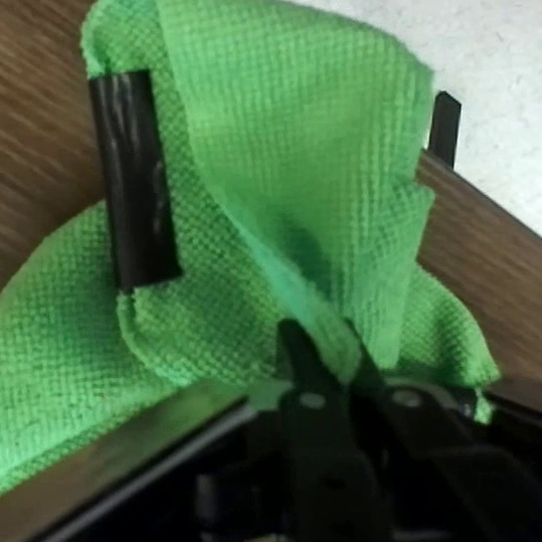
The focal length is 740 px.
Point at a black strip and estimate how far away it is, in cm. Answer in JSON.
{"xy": [145, 252], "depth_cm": 18.1}
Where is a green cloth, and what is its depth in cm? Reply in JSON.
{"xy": [293, 95], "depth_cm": 16.7}
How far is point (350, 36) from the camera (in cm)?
16.2
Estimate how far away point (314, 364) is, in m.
0.145
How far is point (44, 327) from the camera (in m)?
0.184
